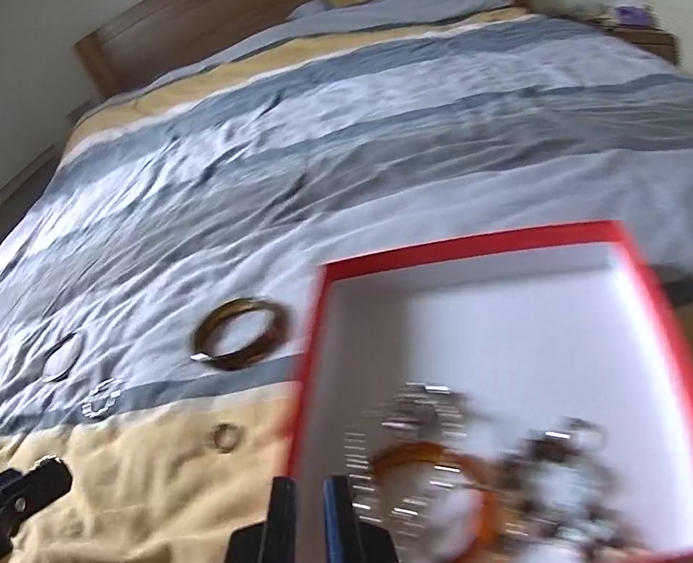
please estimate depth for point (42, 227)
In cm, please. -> Looking through the camera, point (42, 227) is about 89 centimetres away.
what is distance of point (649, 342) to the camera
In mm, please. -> Along the camera's viewing axis, point (649, 342) is 214 millimetres out.
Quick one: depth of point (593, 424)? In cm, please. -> The camera is separated from point (593, 424) by 20 centimetres.
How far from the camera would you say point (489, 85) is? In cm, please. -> The distance between the lens and point (489, 85) is 64 centimetres.
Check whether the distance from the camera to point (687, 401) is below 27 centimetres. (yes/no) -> yes
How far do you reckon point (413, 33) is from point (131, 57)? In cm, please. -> Between point (413, 33) and point (131, 57), the distance is 123 centimetres.
